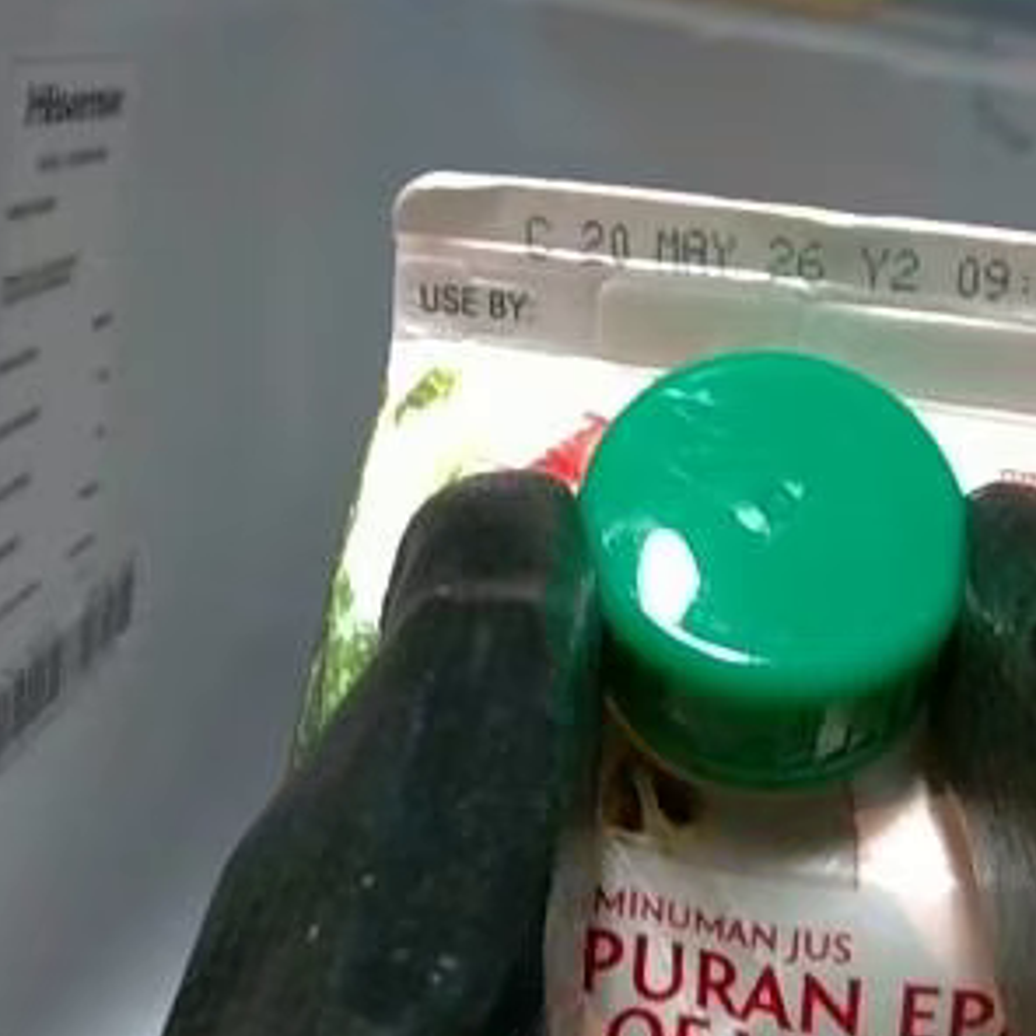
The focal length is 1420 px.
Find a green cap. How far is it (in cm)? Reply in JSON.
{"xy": [771, 505], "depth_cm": 9.4}
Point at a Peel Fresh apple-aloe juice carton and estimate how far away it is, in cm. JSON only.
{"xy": [771, 393], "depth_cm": 10.1}
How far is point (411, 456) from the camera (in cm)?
11.2
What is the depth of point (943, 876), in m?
0.10
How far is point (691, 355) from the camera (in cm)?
11.7
